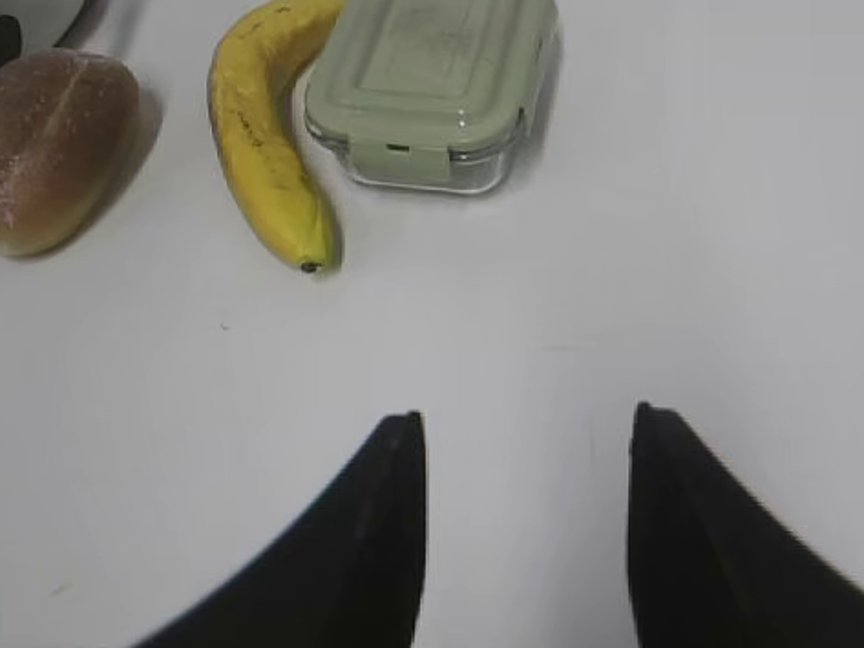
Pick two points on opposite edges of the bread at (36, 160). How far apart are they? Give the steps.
Physical span ≈ 9.9 cm
Opposite edges: (8, 254), (71, 51)
Span in pixels = √((71 − 8)² + (254 − 51)²) = 213 px
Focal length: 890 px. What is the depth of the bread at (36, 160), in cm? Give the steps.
Depth = focal length × physical span / span in pixels = 890 × 9.9 / 213 = 41.4 cm
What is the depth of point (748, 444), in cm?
36.5
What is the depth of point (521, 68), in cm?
41.7
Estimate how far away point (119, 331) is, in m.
0.398
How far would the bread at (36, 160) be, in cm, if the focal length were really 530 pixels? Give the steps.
Depth = focal length × physical span / span in pixels = 530 × 9.9 / 213 = 24.6 cm
